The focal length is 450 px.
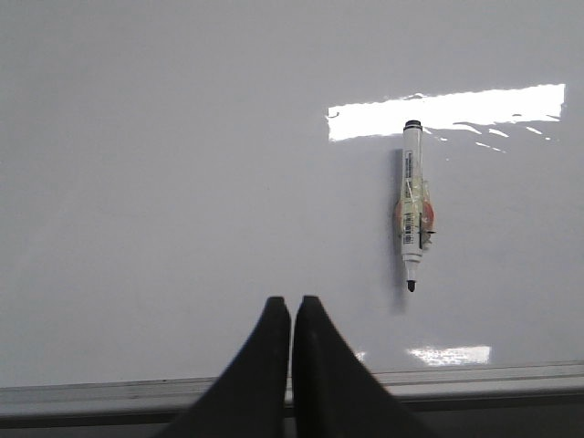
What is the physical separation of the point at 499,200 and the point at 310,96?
0.180 meters

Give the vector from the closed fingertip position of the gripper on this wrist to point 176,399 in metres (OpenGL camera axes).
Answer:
(-0.079, -0.102, -0.193)

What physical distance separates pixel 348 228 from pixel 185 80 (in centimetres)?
19.7

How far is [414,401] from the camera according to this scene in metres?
0.311

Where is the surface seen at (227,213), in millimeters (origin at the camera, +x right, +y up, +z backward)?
(-52, -11, -361)

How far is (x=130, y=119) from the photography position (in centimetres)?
39.1

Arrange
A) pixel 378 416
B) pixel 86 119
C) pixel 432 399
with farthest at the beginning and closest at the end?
pixel 86 119 → pixel 432 399 → pixel 378 416

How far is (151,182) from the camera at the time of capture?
1.216 ft

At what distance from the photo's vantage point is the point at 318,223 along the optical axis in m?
0.358

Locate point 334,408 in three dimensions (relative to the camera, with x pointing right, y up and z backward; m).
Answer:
(0.006, -0.031, -0.068)

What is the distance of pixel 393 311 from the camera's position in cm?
33.3

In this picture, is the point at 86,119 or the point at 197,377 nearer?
the point at 197,377

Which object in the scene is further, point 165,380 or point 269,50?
point 269,50

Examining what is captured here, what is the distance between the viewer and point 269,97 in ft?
1.309

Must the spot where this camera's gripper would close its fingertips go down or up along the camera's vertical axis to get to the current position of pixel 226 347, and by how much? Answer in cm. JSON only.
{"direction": "down", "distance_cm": 7.2}

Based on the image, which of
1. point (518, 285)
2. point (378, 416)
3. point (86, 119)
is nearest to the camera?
point (378, 416)

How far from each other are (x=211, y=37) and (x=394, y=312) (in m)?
0.291

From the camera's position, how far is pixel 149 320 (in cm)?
33.1

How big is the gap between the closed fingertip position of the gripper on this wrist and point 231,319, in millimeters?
226

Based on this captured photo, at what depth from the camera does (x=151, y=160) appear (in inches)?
14.87

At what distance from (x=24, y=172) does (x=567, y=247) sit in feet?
1.434

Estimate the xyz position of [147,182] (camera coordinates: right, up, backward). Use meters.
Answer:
(-0.119, 0.015, -0.371)

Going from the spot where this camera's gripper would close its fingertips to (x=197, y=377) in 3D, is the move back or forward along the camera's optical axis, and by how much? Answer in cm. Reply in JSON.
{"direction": "forward", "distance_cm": 20.1}

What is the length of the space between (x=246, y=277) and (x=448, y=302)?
15.2 centimetres

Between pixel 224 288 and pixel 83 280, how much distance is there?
0.350 feet

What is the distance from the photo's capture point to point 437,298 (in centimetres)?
33.6

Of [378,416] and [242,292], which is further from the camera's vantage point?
[242,292]
